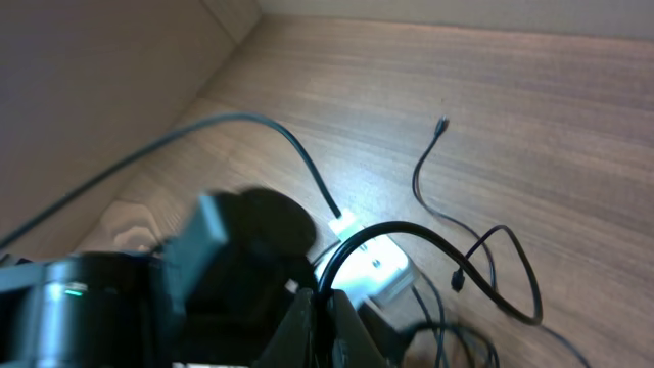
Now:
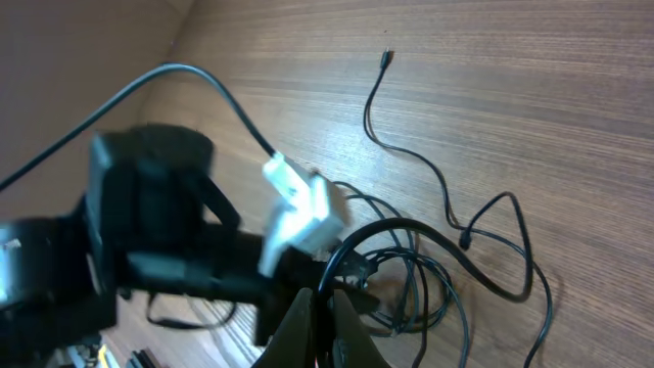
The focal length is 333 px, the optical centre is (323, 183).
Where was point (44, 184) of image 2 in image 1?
[65, 178]
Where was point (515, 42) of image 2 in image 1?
[576, 138]
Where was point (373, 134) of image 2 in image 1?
[420, 197]
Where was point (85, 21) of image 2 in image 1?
[148, 33]
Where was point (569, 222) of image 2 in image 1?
[628, 331]
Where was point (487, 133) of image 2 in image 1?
[542, 220]
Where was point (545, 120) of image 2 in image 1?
[604, 219]
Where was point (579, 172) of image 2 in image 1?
[641, 280]
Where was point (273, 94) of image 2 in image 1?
[318, 136]
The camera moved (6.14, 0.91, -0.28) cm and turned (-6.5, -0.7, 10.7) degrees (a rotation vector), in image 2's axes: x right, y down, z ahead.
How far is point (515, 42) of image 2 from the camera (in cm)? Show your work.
Match in image 1: (576, 138)
Lens distortion: small
Corrected for the turn = (576, 138) rotated by (6.5, 0.7, -10.7) degrees = (573, 49)
Disparity in x = 573 - 515 = 58 px
Pixels from centre = 573 - 323 = 250 px
Depth = (focal length * move right - pixels from centre * move ahead) / disparity = (333 * 6.14 - 250 * (-0.28)) / 58 = (2044.62 - (-70)) / 58 = 2114.62 / 58 = 36.5 cm
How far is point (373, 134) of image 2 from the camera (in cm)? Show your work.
Match in image 1: (420, 197)
Lens distortion: small
Corrected for the turn = (420, 197) rotated by (6.5, 0.7, -10.7) degrees = (422, 141)
Disparity in x = 422 - 373 = 49 px
Pixels from centre = 422 - 323 = 99 px
Depth = (focal length * move right - pixels from centre * move ahead) / disparity = (333 * 6.14 - 99 * (-0.28)) / 49 = (2044.62 - (-27.72)) / 49 = 2072.34 / 49 = 42.3 cm
